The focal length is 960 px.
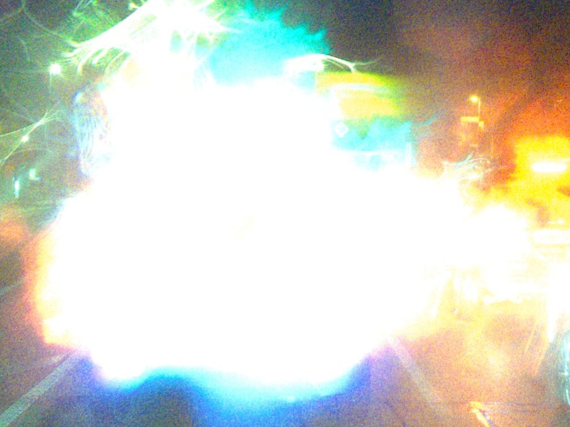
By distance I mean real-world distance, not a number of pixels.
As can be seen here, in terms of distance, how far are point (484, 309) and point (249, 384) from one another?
495 cm

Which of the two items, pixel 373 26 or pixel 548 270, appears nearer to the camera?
pixel 548 270

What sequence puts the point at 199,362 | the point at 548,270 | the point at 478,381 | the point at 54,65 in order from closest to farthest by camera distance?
the point at 199,362 → the point at 478,381 → the point at 548,270 → the point at 54,65

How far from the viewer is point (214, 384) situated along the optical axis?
18.1 feet

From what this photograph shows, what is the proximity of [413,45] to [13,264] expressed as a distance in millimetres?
35451

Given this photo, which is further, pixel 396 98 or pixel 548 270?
pixel 396 98

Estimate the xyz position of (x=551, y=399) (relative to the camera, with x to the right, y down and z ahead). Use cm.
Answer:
(183, 122, 667)

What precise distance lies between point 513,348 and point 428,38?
41.5 metres

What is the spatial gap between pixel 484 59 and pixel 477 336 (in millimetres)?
39249

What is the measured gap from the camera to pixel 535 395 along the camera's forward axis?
23.3ft

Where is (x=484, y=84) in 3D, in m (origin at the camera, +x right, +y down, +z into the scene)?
(9.83, -6.04, 47.18)

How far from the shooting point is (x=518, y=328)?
1008cm

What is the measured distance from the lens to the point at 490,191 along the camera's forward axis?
989 centimetres

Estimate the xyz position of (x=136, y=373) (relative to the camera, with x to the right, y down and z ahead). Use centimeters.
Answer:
(-85, 87, 556)

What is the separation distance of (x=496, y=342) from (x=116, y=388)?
5.00 m

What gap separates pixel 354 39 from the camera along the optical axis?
49417 mm

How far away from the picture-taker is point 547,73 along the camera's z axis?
37548 mm

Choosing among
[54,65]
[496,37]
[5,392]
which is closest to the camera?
[5,392]

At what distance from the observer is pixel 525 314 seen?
1004 centimetres

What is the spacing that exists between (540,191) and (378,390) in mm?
4956

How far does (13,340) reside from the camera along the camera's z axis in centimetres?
912

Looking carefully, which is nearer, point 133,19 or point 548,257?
point 548,257

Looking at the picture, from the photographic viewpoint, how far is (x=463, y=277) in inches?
395
